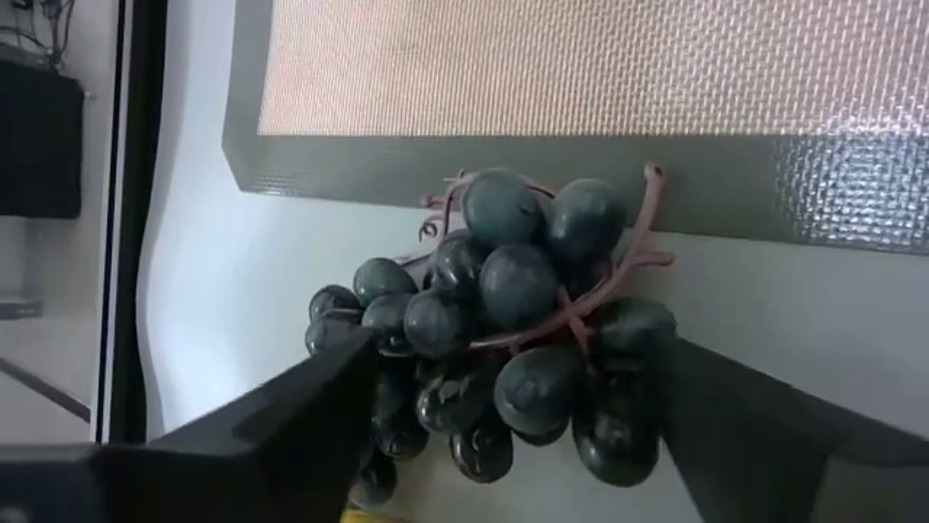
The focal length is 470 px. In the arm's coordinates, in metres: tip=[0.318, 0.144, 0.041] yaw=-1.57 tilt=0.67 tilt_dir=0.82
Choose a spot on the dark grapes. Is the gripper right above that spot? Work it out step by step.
Dark grapes: pixel (500, 339)
Spot straight below the gripper: (512, 347)
Gap right in the picture: about -0.003 m
Gap up in the picture: about 0.002 m
Picture right, in the arm's axes = (cos(yaw), sin(yaw)) = (cos(-1.57), sin(-1.57)) = (0.001, -1.000)
Picture up, in the arm's axes = (-sin(yaw), cos(yaw)) = (1.000, 0.001)
Move = gap right * picture right + gap up * picture up = -0.003 * (0.001, -1.000) + 0.002 * (1.000, 0.001) = (0.002, 0.003) m
New position = tip + move = (0.318, 0.144) + (0.002, 0.003) = (0.320, 0.147) m
Distance to move = sqrt(0.002^2 + 0.003^2) = 0.004 m
Lined up (within 0.02 m)? 0.004 < 0.02, so yes
